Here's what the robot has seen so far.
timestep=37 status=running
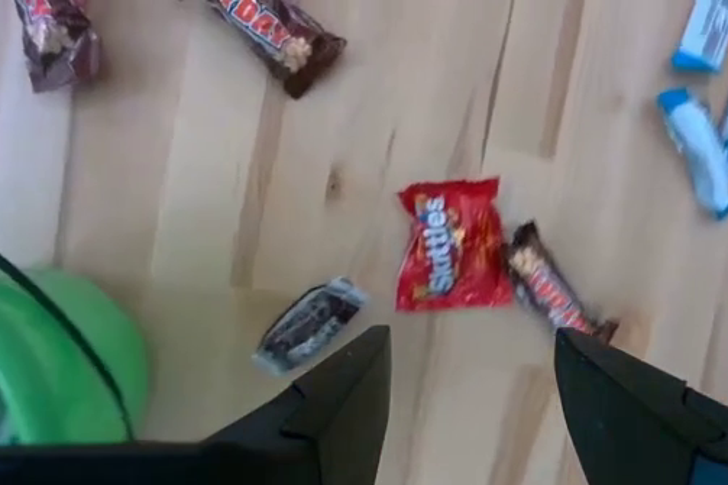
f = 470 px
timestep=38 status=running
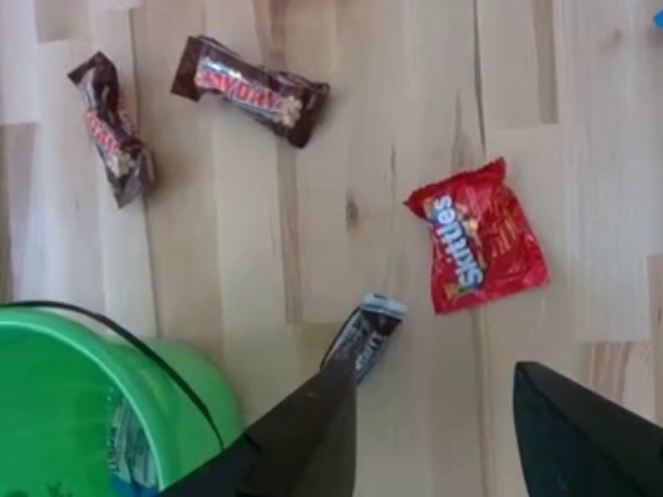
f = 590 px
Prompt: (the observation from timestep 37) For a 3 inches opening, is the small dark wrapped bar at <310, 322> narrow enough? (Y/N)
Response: Y

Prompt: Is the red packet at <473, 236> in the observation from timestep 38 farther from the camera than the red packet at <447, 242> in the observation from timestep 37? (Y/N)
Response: Y

